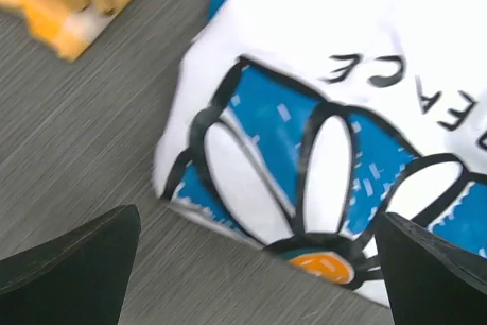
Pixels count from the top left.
Q1. Gripper pointing at the white t-shirt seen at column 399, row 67 with under 50 millimetres of offset from its axis?
A1. no

Q2. How far ahead, along the approach direction, is the white t-shirt from the gripper fingers?
A2. 118 millimetres

